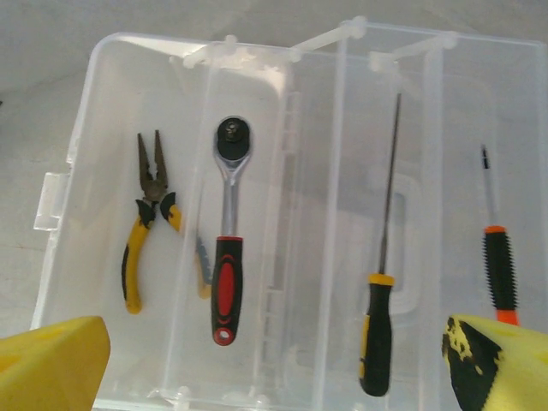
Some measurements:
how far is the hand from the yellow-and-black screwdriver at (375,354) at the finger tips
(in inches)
4.1 in in a straight line.

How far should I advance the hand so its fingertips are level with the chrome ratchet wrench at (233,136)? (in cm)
That'd be 15.9 cm.

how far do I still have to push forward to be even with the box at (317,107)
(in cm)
Close to 27.1 cm.

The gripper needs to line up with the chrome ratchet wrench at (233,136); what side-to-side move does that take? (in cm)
It's 2.7 cm left.

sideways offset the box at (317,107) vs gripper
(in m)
0.043 m right to line up with the box at (317,107).

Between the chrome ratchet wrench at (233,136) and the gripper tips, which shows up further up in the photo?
The chrome ratchet wrench at (233,136) is further up in the photo.

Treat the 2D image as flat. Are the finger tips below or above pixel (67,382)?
In the 2D image, the finger tips are above pixel (67,382).

